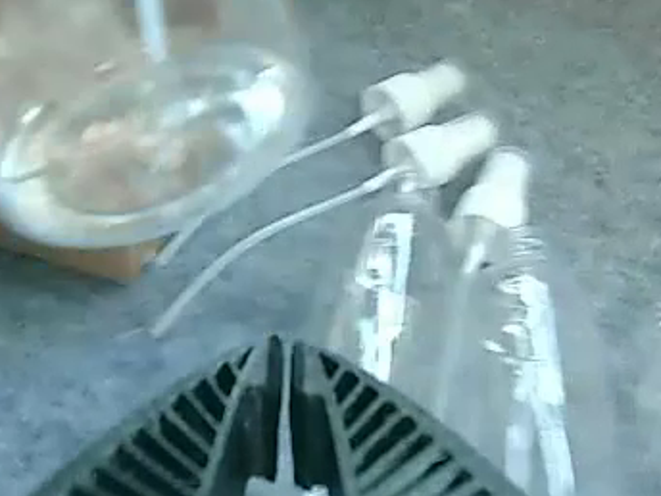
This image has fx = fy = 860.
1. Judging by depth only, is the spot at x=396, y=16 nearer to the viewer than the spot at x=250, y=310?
No
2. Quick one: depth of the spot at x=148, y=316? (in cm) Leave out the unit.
27.5
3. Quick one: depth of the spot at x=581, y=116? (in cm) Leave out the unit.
34.4
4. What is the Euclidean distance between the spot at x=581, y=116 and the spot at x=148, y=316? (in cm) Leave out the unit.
18.8
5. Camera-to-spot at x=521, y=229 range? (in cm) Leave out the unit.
30.2
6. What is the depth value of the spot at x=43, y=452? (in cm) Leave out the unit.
24.5
